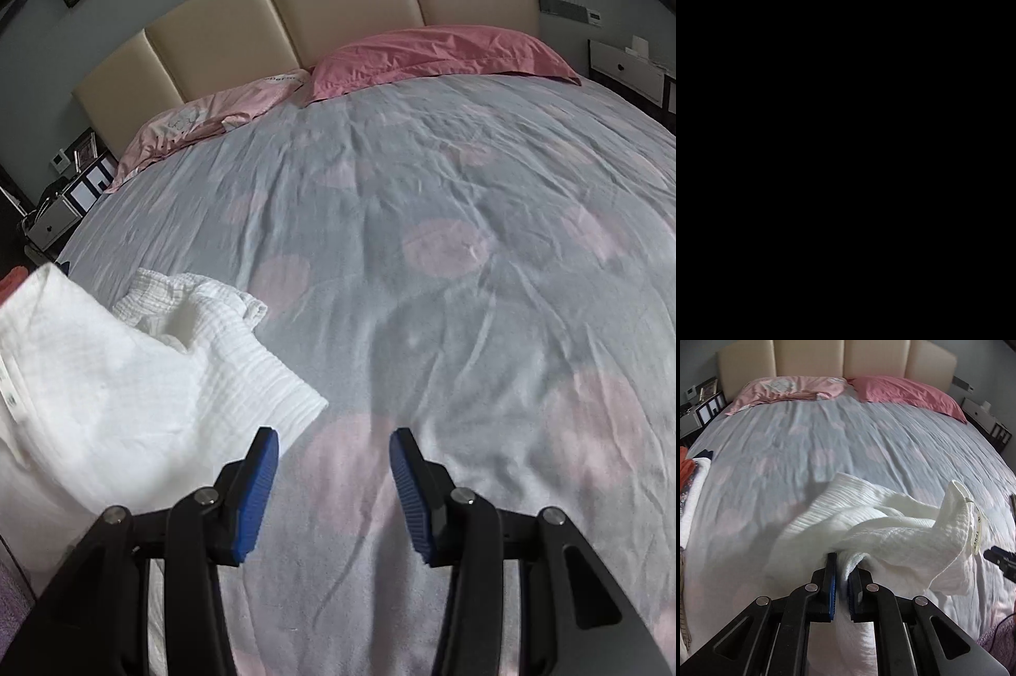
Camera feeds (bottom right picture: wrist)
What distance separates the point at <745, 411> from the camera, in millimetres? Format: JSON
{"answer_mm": 590}

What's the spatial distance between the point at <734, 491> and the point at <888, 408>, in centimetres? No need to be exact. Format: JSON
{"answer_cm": 70}

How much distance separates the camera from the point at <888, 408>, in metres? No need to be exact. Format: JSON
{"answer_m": 0.63}

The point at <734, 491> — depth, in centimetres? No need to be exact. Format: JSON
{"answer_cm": 31}

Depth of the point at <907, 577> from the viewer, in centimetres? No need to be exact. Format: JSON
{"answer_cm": 10}

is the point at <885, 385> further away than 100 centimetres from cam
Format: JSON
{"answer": false}

